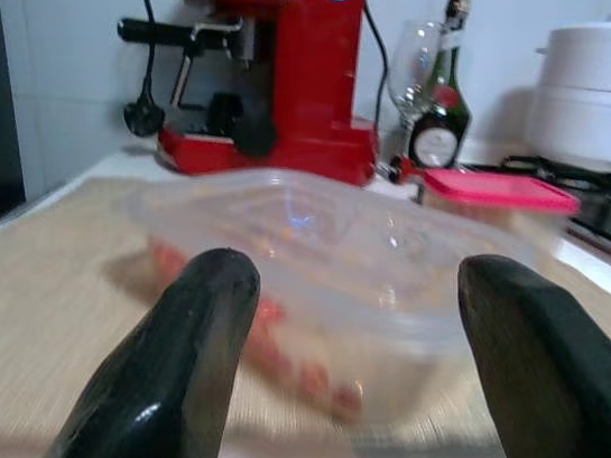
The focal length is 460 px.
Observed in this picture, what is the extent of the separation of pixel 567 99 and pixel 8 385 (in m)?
0.64

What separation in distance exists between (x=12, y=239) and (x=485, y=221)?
30.9cm

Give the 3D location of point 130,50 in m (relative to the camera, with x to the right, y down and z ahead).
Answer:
(-0.255, -0.260, 0.667)

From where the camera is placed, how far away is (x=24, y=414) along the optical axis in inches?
6.19

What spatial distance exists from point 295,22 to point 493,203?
0.30 metres

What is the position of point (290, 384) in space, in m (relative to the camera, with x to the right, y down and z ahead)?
(-0.006, 0.063, 0.185)

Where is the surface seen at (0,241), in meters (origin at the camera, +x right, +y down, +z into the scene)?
(-0.187, 0.008, 0.283)

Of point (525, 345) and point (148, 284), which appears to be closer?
point (525, 345)

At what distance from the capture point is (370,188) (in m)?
0.56

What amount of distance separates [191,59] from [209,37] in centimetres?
4.1

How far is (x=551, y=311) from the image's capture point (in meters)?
0.07

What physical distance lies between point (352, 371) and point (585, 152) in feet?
1.73

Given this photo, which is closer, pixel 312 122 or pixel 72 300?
pixel 72 300

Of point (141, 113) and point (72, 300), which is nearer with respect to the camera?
point (72, 300)

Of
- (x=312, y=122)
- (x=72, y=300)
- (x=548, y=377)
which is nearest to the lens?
(x=548, y=377)

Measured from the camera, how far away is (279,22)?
484 mm

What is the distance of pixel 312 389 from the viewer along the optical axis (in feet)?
0.60

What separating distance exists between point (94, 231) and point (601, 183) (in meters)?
0.60

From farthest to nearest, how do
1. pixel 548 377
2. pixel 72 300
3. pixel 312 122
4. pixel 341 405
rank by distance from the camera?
pixel 312 122, pixel 72 300, pixel 341 405, pixel 548 377

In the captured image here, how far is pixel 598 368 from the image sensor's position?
0.193 feet

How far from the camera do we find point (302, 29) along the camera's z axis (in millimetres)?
483

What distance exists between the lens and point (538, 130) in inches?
24.03

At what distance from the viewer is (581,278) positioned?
338 mm
